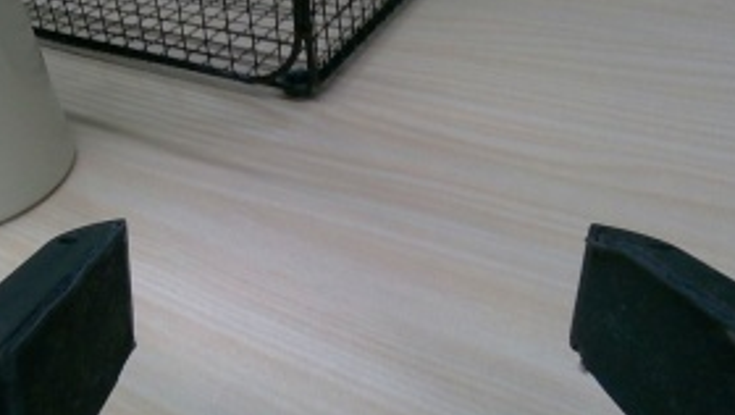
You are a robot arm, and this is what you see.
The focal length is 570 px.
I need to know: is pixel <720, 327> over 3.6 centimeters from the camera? yep
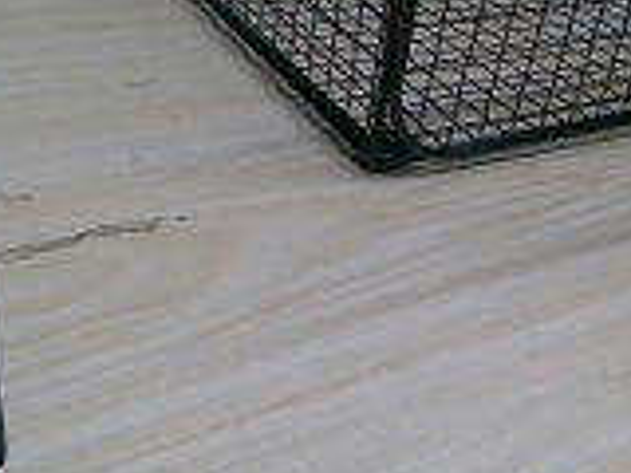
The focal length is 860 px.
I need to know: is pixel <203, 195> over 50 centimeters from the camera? nope
